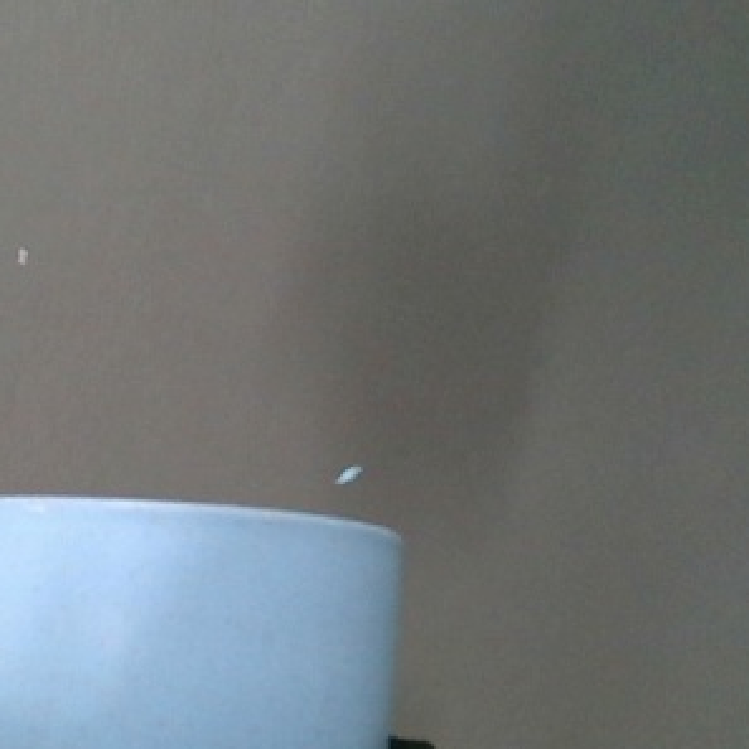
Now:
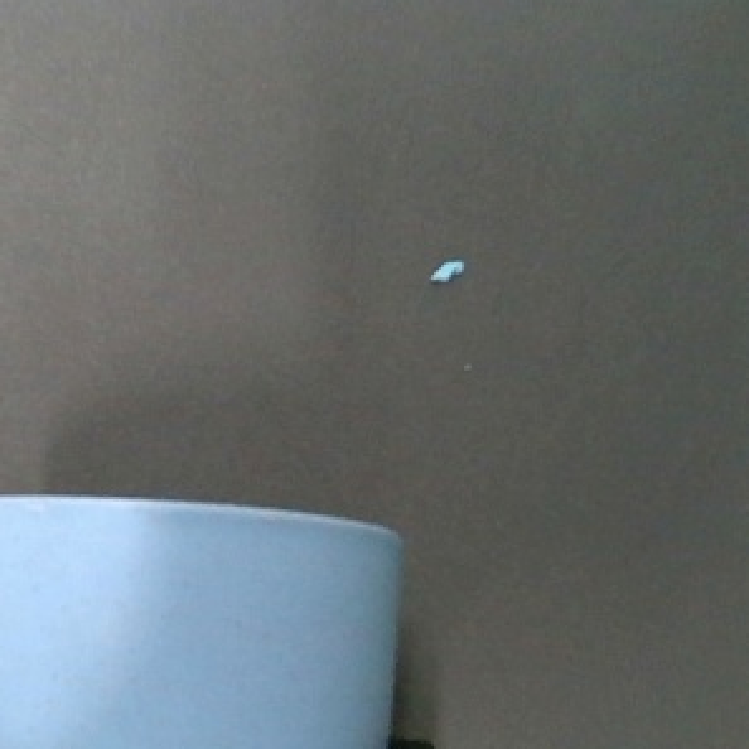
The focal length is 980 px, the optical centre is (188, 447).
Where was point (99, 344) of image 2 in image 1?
[139, 488]
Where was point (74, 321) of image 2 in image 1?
[128, 473]
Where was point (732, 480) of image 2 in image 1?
[455, 622]
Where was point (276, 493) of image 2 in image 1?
hidden
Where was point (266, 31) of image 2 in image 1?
[264, 329]
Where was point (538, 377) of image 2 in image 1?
hidden
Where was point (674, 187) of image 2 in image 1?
[467, 460]
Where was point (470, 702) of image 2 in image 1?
hidden
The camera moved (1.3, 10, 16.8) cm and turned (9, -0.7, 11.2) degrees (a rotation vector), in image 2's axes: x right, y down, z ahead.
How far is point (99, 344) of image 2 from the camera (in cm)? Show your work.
Same point in image 1: (139, 488)
Lens distortion: small
With the camera's turn undone = (139, 488) rotated by (-9, 0.7, -11.2) degrees = (174, 651)
Parallax in y = 651 - 344 = 307 px
Pixels from centre = 651 - 447 = 204 px
Depth = (focal length * move down - pixels from centre * move ahead) / parallax = (980 * 10 - 204 * 16.8) / 307 = (9800 - 3427.2) / 307 = 6372.8 / 307 = 20.8 cm
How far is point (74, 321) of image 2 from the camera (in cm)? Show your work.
Same point in image 1: (128, 473)
Lens distortion: small
With the camera's turn undone = (128, 473) rotated by (-9, 0.7, -11.2) degrees = (161, 638)
Parallax in y = 638 - 321 = 317 px
Pixels from centre = 638 - 447 = 191 px
Depth = (focal length * move down - pixels from centre * move ahead) / parallax = (980 * 10 - 191 * 16.8) / 317 = (9800 - 3208.8) / 317 = 6591.2 / 317 = 20.8 cm
